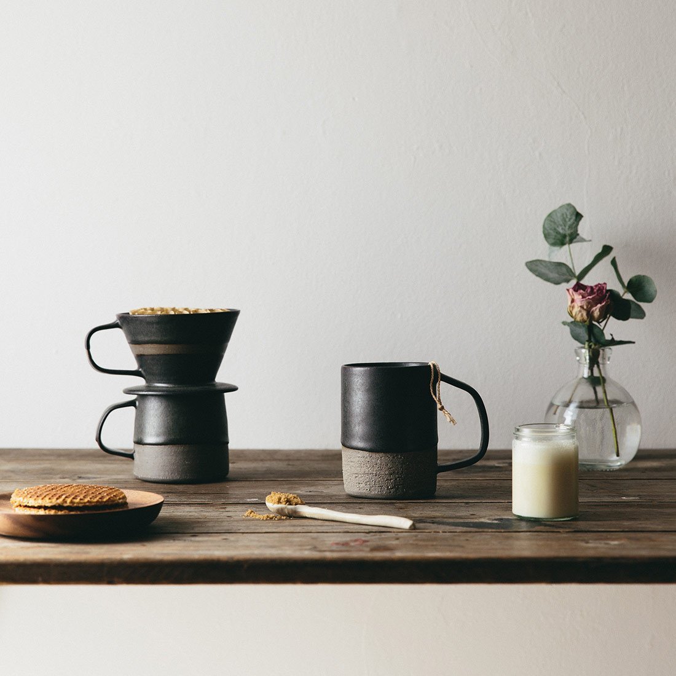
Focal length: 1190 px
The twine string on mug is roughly 1.0 centimetres across.
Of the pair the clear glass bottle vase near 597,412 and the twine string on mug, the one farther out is the clear glass bottle vase.
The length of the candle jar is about 8.0 centimetres.
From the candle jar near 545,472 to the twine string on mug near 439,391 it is 12.8 centimetres.
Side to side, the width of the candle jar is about 5.4 centimetres.
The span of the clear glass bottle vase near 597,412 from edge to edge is 9.4 centimetres.
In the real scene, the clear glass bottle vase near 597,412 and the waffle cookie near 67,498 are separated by 56.2 centimetres, point to point.
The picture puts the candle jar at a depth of 98.0 centimetres.
